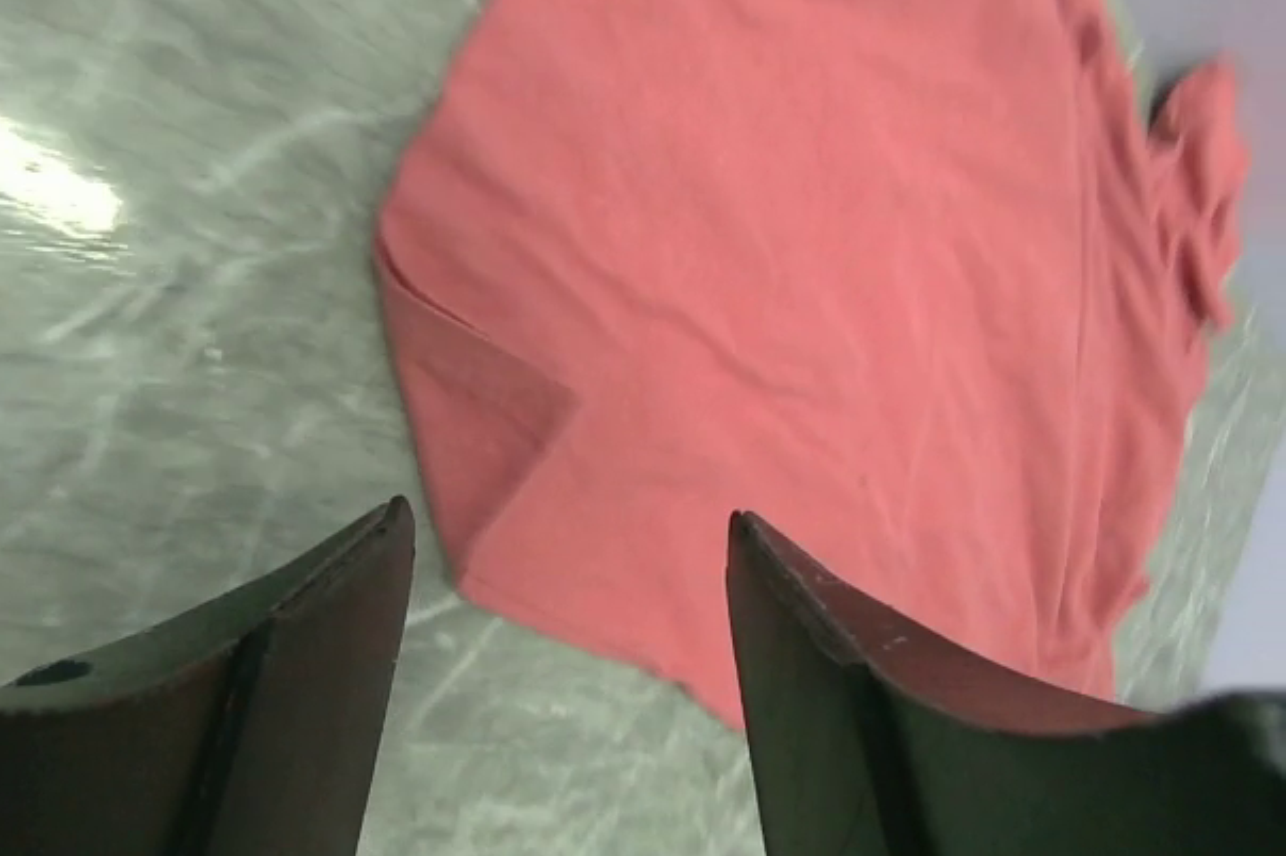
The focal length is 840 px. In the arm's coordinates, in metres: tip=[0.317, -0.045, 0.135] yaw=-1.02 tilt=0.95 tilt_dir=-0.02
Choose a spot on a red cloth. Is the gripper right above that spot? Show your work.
Red cloth: at (786, 214)
Where the gripper would land: (327, 439)
Gap right in the image ≈ 0.194 m
Gap up in the image ≈ 0.083 m
Image right, in the arm's axes = (cos(yaw), sin(yaw)) = (cos(-1.02), sin(-1.02)) = (0.523, -0.852)
Image up, in the arm's axes = (-sin(yaw), cos(yaw)) = (0.852, 0.523)
Move = gap right × image right + gap up × image up = 0.194 × (0.523, -0.852) + 0.083 × (0.852, 0.523) = (0.172, -0.122) m
Target = tip + move = (0.317, -0.045) + (0.172, -0.122) = (0.489, -0.167) m
Length of the move = √(0.172² + (-0.122)²) = 0.211 m
Lined up (within 0.02 m)? 0.211 ≥ 0.02, so no
